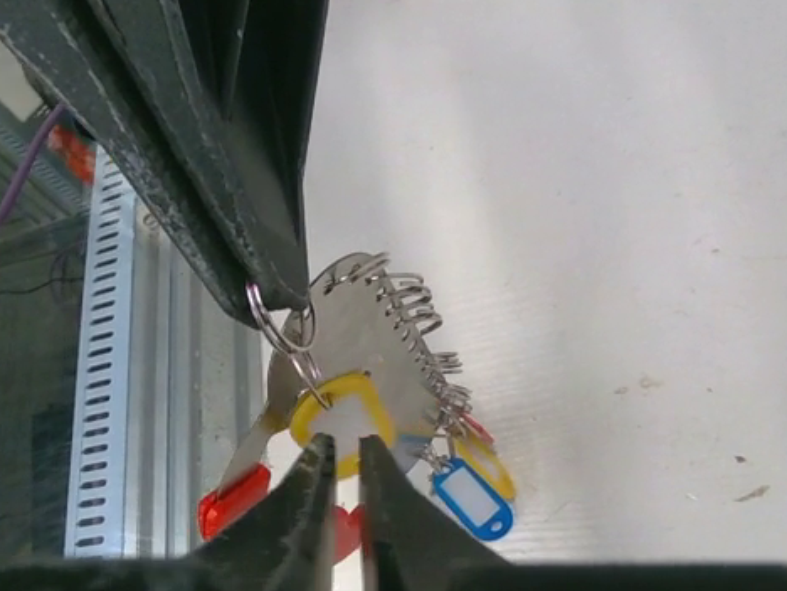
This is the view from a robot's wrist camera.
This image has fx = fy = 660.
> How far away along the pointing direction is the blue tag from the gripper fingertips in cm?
about 6.9 cm
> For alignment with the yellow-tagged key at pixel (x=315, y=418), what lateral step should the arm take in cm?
0.8 cm to the left
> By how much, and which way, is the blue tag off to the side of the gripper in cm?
5.8 cm to the right
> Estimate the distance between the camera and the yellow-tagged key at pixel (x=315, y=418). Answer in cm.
about 15.4 cm
